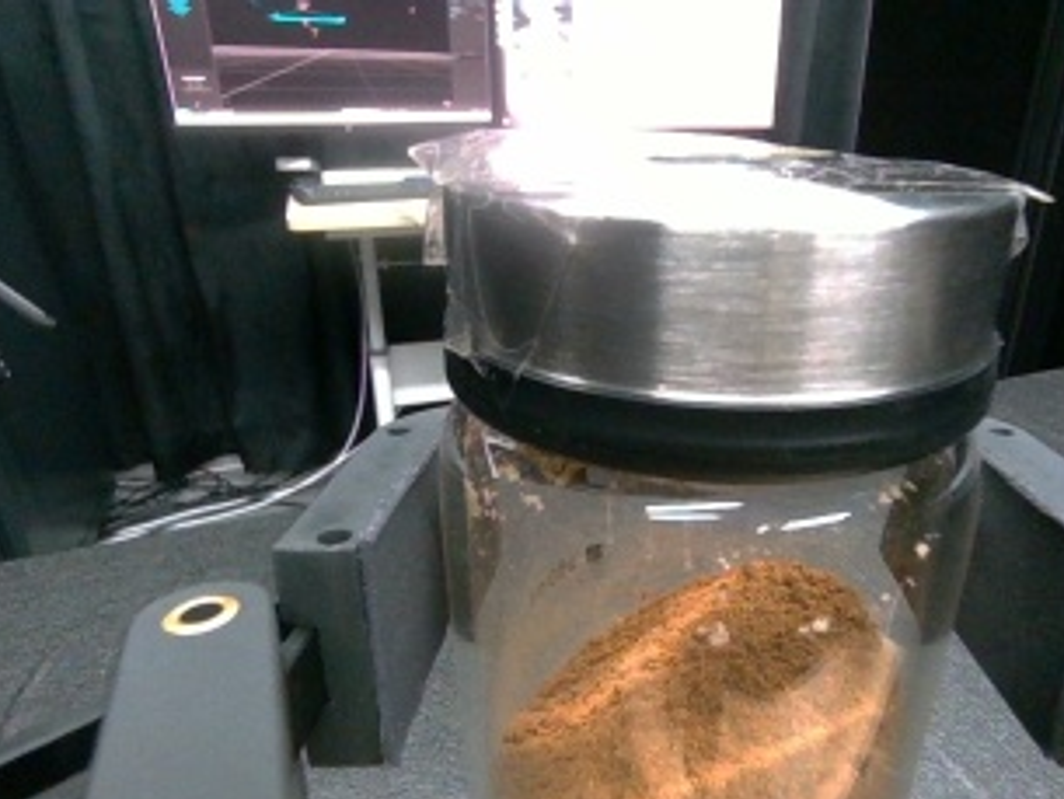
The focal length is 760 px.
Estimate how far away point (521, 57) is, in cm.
200.1
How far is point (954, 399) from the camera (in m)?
0.067
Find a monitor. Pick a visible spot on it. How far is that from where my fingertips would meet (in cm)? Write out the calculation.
Where the fingertips would meet: pixel (678, 470), depth ≈ 11.4 cm
Monitor: pixel (469, 61), depth ≈ 197.4 cm
Ahead = object depth - fingertip depth = 197.4 - 11.4 = 186.0 cm
Right of the fingertips ≈ -38.9 cm
Down from the fingertips ≈ -94.7 cm
Distance = √(ahead² + right² + down²) = √(186.0² + (-38.9)² + (-94.7)²) = 212.3 cm
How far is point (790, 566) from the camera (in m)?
0.068
